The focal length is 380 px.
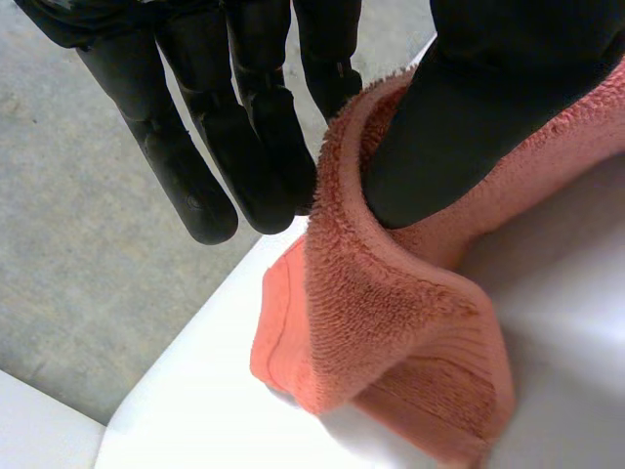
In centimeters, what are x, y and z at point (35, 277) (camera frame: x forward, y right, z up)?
(58.6, -42.9, -6.1)

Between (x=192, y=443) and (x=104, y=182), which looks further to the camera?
(x=104, y=182)

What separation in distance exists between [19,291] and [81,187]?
18.5 centimetres

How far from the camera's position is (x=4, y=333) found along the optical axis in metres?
0.581

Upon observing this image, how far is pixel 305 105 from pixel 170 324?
457mm

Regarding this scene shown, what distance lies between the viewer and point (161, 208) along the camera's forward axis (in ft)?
2.084

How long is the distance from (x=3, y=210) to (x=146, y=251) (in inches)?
8.12

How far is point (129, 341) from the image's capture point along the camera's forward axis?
0.642 meters

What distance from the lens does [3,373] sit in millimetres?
582

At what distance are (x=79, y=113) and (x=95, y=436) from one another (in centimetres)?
49.7

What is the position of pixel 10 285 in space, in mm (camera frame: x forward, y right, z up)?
(576, -460, -73)

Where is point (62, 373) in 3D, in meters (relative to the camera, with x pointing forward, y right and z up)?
(0.614, -0.405, -0.220)

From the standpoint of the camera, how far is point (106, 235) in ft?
2.008

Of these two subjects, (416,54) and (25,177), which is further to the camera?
(416,54)

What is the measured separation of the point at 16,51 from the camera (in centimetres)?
54.4

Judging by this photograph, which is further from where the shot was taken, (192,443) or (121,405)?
(121,405)

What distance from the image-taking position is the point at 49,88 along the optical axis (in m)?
0.563

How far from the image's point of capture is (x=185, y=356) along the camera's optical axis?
55.4 cm

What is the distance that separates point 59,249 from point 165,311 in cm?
19.0

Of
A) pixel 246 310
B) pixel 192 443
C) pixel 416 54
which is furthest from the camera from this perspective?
pixel 416 54

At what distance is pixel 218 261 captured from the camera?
676 millimetres

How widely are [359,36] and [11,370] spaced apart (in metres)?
0.816

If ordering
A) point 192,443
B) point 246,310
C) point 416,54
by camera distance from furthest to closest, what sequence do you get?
point 416,54, point 246,310, point 192,443
